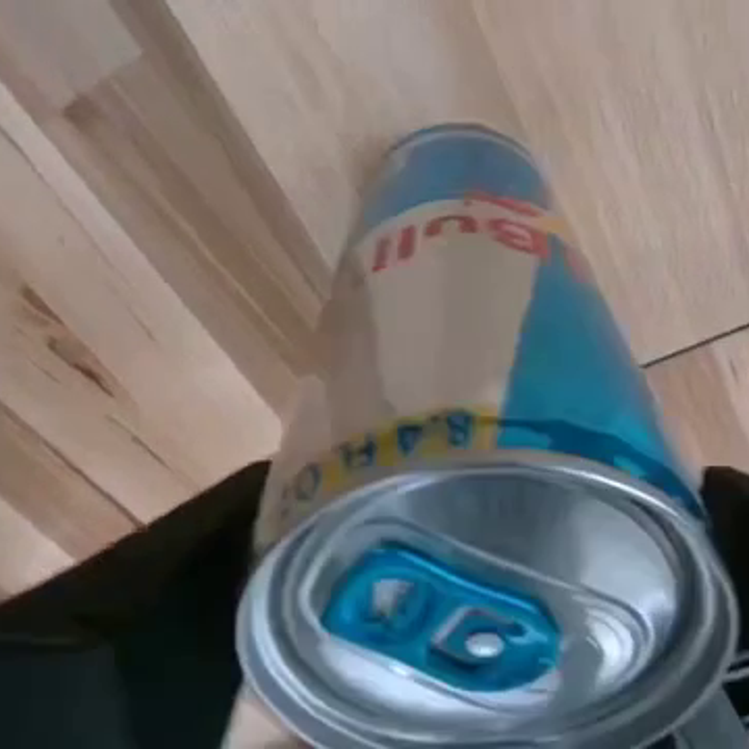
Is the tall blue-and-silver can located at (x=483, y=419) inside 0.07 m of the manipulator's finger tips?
Yes.
